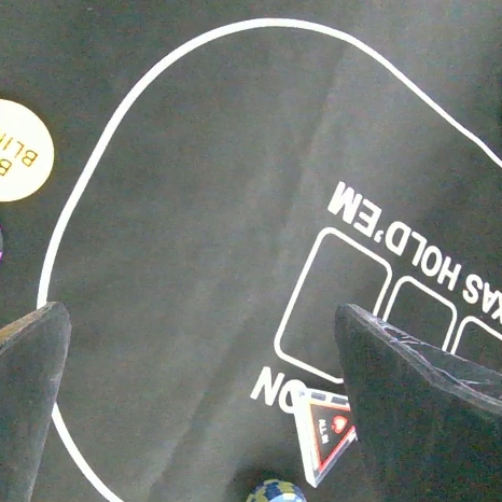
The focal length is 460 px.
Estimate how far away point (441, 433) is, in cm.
8.2
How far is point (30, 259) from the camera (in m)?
0.242
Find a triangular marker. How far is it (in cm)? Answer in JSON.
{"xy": [326, 431], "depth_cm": 31.0}
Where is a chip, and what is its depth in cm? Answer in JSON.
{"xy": [279, 492], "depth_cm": 29.1}
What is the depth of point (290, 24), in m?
0.295
